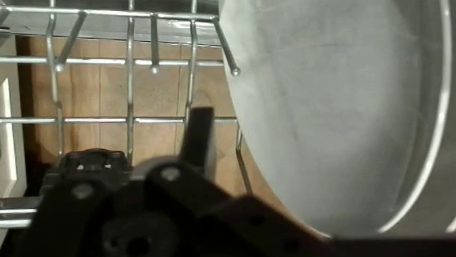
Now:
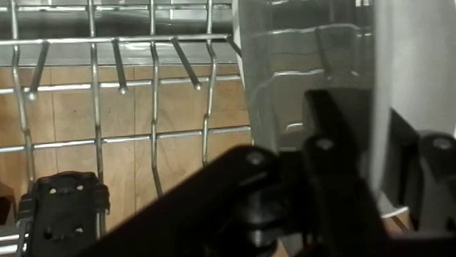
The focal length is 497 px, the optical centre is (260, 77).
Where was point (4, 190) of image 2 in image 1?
[49, 159]
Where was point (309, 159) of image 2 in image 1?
on the gripper
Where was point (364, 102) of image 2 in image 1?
moved
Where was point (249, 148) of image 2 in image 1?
on the gripper
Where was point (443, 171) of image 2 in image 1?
on the gripper
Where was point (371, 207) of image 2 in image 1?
on the gripper
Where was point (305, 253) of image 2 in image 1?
on the gripper
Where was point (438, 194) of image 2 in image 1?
on the gripper
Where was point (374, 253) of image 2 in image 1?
on the gripper
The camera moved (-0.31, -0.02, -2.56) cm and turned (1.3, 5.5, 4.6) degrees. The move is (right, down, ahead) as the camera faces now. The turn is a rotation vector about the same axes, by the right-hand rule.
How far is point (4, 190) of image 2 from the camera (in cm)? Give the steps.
Match in image 1: (49, 159)
Lens distortion: small
Without the rotation = (49, 159) rotated by (-1.3, -5.5, -4.6) degrees = (-3, 194)
Disparity in x = -3 − 4 = -7 px, too small to triangulate
Depth by eye ≈ 102.9 cm
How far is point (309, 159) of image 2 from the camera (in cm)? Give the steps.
Match in image 1: it moves with the camera, so can't triangulate
Depth by eye ≈ 12.2 cm
